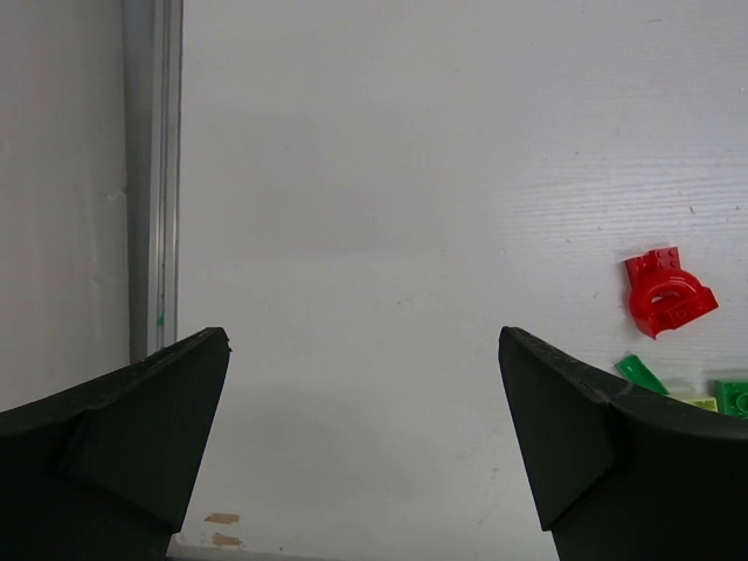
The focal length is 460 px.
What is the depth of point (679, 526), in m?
0.064
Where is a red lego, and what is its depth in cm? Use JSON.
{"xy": [669, 297], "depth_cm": 32.0}
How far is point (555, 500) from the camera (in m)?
0.104
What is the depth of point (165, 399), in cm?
10.9
